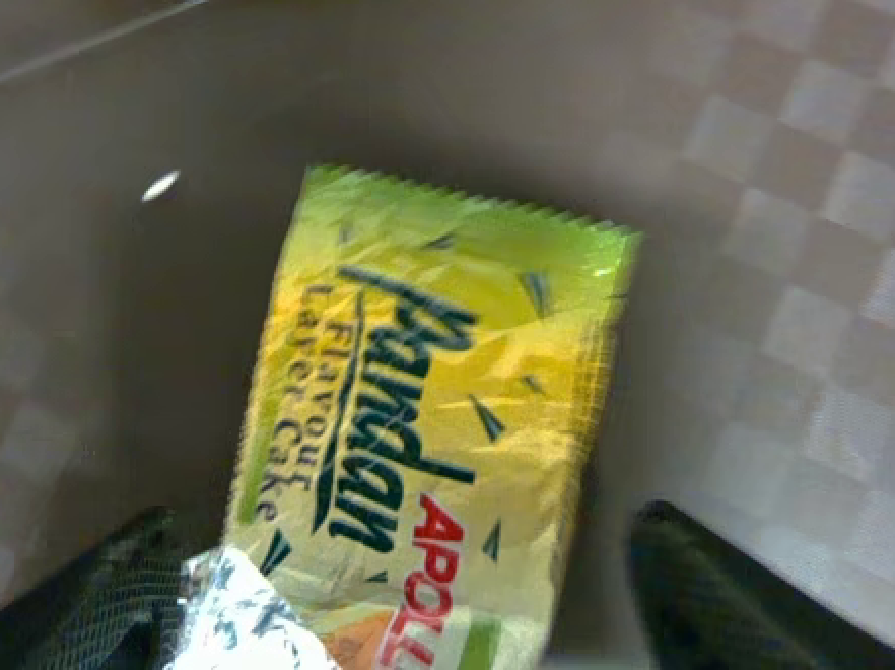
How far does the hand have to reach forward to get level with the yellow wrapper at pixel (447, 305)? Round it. 2cm.
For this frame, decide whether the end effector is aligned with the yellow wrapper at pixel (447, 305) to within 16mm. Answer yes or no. No.
